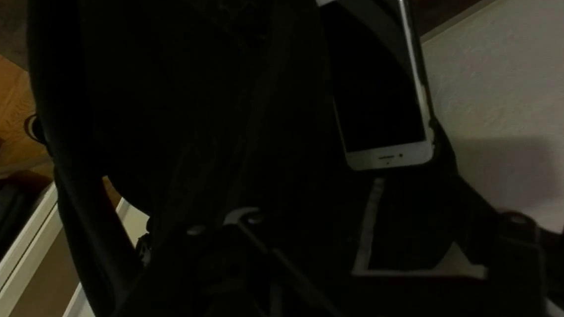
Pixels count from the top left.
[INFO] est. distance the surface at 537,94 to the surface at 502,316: 0.295 m
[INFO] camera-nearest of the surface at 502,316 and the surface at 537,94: the surface at 502,316
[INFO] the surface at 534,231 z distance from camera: 0.113 m
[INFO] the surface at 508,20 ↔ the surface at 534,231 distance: 0.325 m
